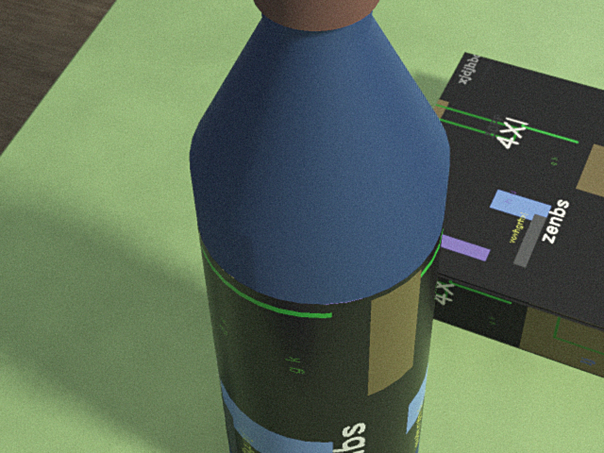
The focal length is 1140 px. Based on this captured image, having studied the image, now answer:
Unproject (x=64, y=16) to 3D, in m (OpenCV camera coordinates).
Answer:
(-0.405, -0.359, 1.955)

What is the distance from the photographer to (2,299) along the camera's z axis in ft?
1.523

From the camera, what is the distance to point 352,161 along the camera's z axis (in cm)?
27.3

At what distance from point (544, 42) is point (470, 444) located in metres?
0.228

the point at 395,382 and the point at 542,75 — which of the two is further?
the point at 542,75

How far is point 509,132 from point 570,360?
10.2 centimetres

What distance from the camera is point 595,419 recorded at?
0.422 m

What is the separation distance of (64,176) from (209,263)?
0.694 ft

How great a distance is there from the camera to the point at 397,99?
277mm

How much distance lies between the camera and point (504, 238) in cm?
44.2

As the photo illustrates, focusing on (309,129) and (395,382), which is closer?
(309,129)

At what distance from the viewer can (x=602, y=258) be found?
1.426 ft

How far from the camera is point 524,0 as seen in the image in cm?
58.0

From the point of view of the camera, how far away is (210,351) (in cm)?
44.5

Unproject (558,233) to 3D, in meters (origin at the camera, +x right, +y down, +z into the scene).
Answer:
(0.099, 0.003, 0.443)

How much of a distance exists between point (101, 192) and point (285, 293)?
224 mm

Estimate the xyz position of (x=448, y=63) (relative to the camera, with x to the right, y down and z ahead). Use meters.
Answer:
(0.071, -0.078, 0.550)

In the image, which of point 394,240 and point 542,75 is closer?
point 394,240

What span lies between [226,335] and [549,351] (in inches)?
6.16

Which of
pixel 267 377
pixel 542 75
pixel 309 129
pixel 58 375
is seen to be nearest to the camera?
pixel 309 129

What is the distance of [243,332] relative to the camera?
320 millimetres

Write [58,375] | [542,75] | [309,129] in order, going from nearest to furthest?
[309,129]
[58,375]
[542,75]

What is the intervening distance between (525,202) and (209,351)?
0.137 m
